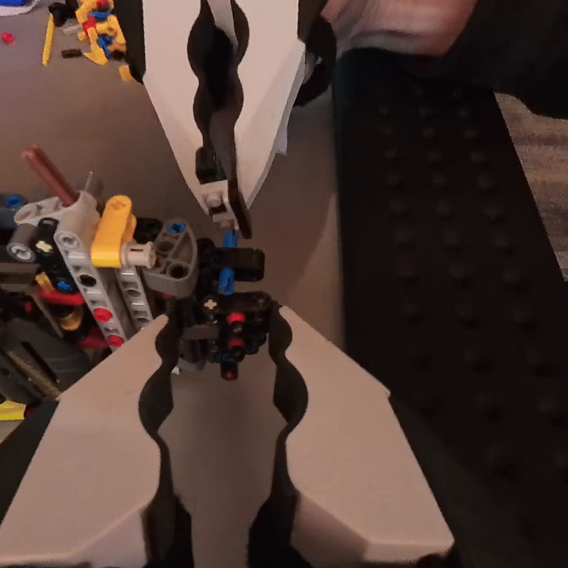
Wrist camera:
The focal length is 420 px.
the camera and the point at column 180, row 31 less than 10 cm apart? No
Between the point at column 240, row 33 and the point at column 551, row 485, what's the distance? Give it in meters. Approximately 0.21 m.
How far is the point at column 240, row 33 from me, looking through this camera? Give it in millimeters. It's roughly 187 mm from the lens.
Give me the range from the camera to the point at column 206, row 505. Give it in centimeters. About 15 cm.
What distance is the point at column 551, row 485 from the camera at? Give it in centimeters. Approximately 15 cm.
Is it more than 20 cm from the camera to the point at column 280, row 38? No
